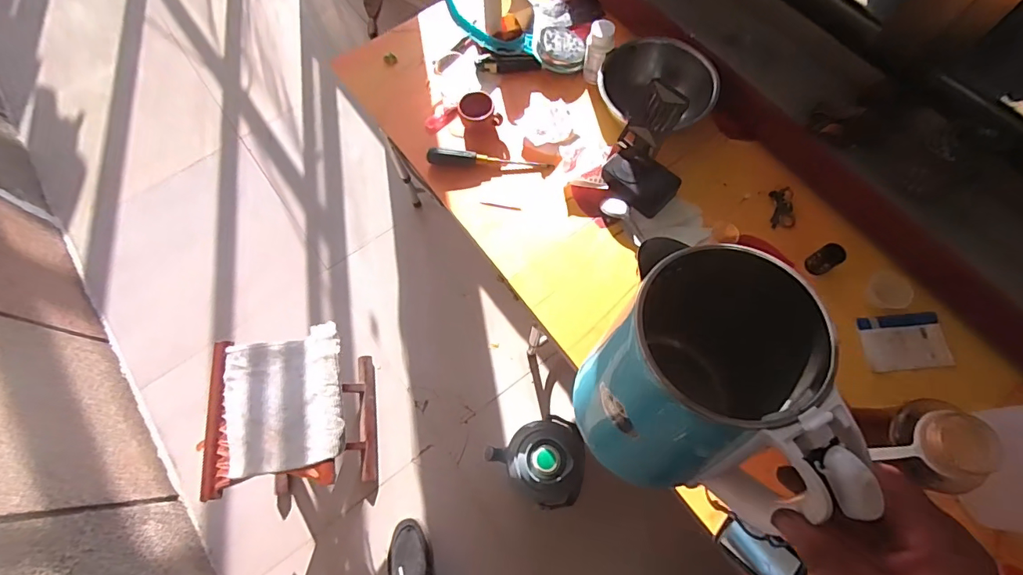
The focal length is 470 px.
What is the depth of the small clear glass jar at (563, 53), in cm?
89.8
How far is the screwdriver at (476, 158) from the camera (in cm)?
83.1
